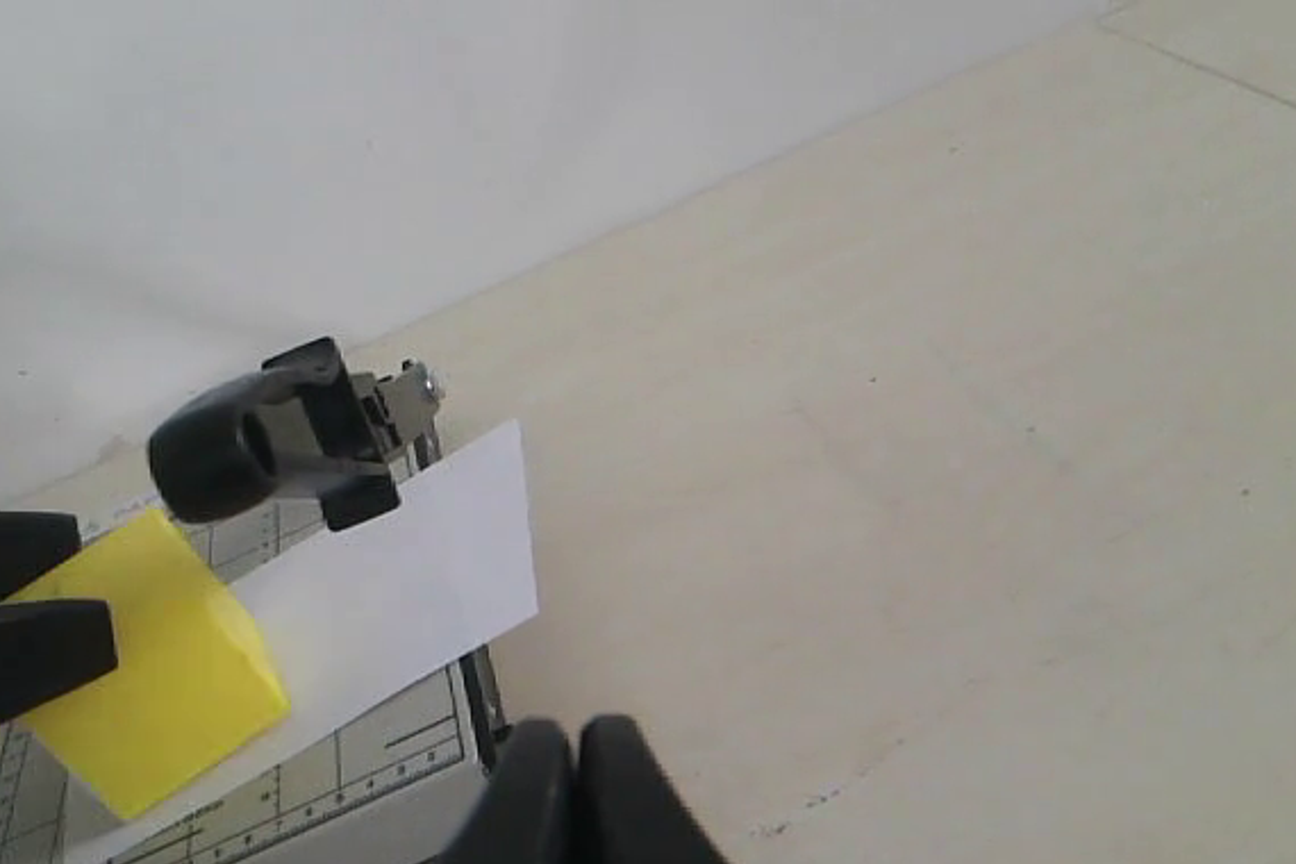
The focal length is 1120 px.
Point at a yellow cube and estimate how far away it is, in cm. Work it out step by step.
Pixel: (162, 660)
Endpoints: (65, 564), (207, 770)
Size in the image = sqrt((207 - 65)^2 + (770 - 564)^2) = 250 px
True size ≈ 8.0 cm
Depth = focal length * true size / size in the image = 1120 * 8.0 / 250 = 35.8 cm
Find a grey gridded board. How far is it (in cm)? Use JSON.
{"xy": [244, 853], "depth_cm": 32.9}
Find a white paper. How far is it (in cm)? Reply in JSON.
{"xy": [412, 571], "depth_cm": 40.1}
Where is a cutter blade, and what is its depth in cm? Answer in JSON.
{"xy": [276, 444], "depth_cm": 20.7}
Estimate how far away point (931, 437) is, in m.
0.41
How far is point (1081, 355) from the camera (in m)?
0.41
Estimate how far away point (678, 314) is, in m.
0.53
